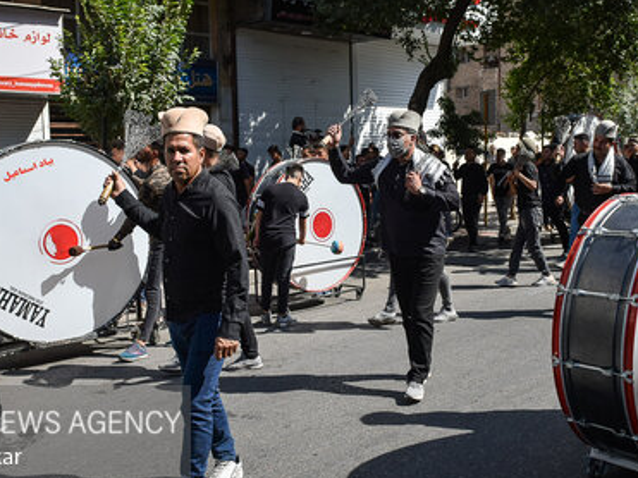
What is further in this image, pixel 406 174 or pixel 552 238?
pixel 552 238

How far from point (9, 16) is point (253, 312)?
8.38 m

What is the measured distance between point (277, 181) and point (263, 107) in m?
11.6

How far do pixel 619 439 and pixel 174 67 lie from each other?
10111mm

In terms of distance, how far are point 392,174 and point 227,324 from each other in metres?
2.33

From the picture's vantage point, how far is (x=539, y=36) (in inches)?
643

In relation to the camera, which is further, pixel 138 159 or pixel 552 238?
pixel 552 238

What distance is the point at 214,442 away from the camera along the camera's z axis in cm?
397

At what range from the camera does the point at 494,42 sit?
1748 centimetres

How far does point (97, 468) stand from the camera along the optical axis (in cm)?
442

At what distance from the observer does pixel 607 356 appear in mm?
3285

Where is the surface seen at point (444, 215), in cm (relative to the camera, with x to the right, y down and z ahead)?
(93, -17, 555)

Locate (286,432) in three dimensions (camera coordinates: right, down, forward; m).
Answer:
(-0.21, 1.25, 4.92)

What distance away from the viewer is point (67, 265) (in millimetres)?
6517

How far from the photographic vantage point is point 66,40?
12158mm

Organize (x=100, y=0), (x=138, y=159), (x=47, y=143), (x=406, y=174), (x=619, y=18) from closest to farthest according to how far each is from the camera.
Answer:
(x=406, y=174), (x=47, y=143), (x=138, y=159), (x=100, y=0), (x=619, y=18)

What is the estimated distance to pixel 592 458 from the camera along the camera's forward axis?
3796 mm

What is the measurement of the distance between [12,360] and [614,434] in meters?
5.49

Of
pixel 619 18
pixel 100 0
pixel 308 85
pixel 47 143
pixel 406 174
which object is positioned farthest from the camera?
pixel 308 85

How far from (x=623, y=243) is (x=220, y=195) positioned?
1.91 m

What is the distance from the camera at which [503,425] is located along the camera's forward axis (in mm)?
4841

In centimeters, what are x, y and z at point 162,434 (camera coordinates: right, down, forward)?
(-102, 128, 499)

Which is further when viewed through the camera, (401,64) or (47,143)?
(401,64)
